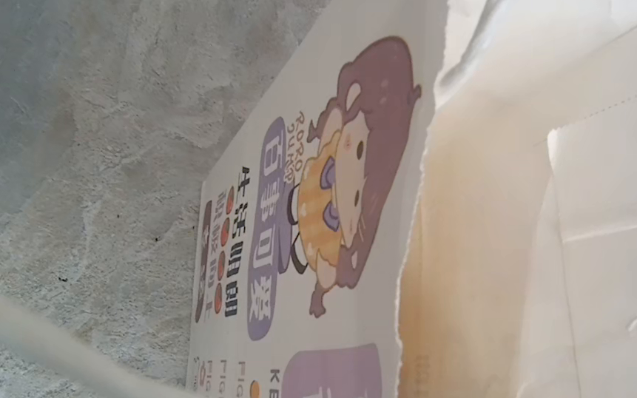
How far away from the viewer does the point at <243, 315> sit?
214 millimetres.
How far away from the viewer does the point at <393, 28> sit?
130 millimetres.
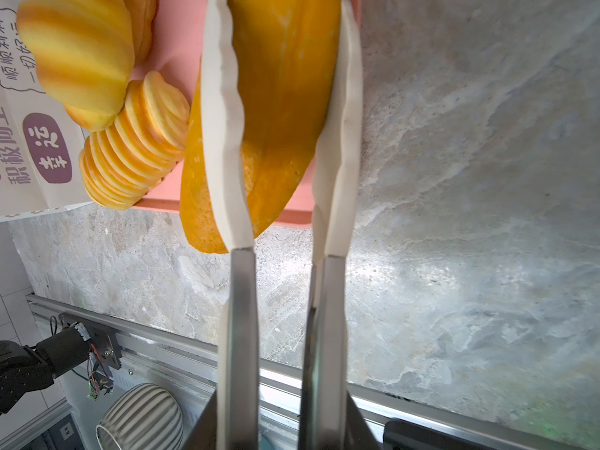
How far away from the viewer does the point at <498, 329> sit?
151 millimetres.
How far away from the viewer does the point at <193, 93> sit?
203 millimetres.
